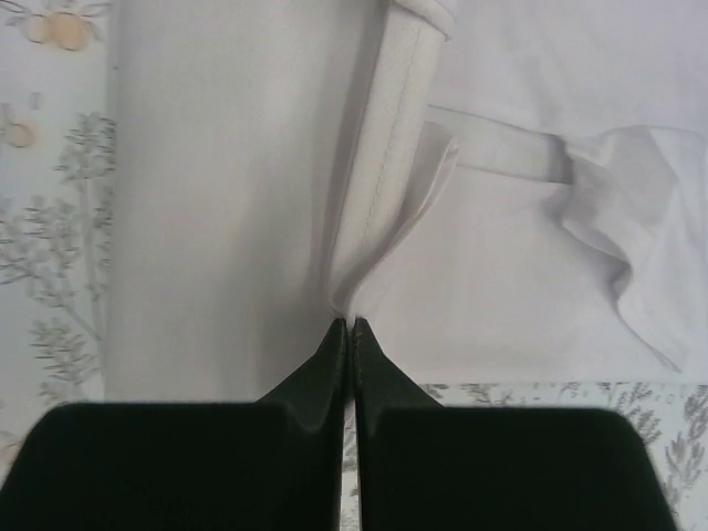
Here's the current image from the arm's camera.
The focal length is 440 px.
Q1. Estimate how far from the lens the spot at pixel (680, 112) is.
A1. 23.9 cm

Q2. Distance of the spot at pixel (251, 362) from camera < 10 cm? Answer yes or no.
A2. no

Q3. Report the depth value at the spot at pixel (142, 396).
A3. 19.0 cm

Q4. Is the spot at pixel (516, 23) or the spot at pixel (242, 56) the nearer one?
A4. the spot at pixel (242, 56)

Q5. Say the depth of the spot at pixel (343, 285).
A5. 16.1 cm

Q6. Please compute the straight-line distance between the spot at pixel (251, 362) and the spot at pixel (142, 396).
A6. 5.0 cm

